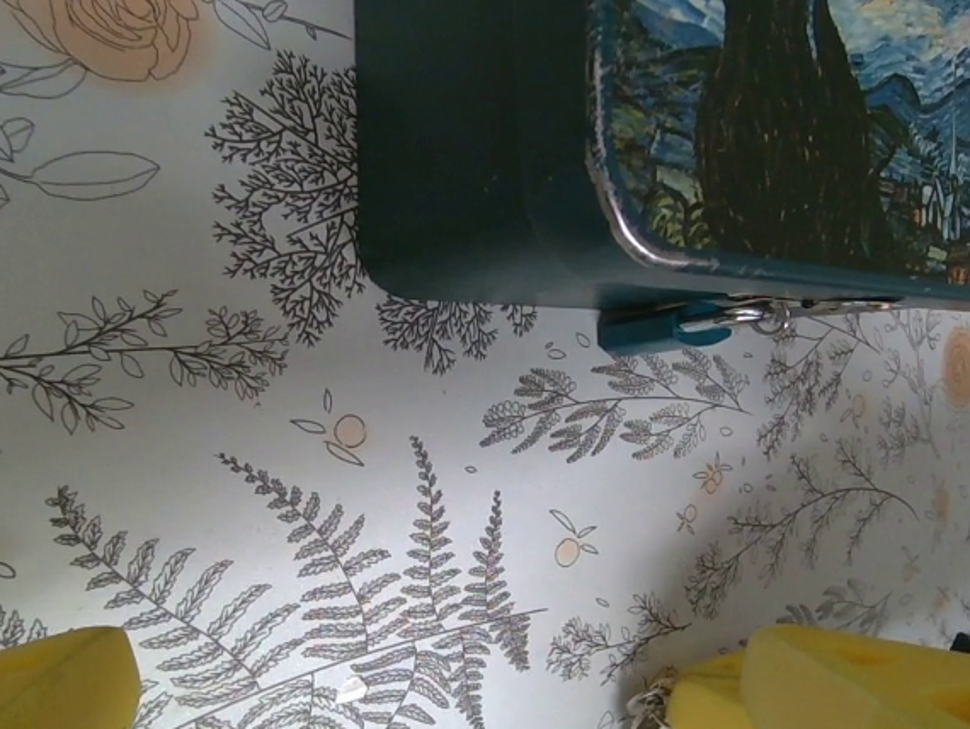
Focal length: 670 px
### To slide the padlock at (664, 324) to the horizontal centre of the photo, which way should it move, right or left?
left

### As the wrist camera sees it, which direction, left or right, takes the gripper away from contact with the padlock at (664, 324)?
left

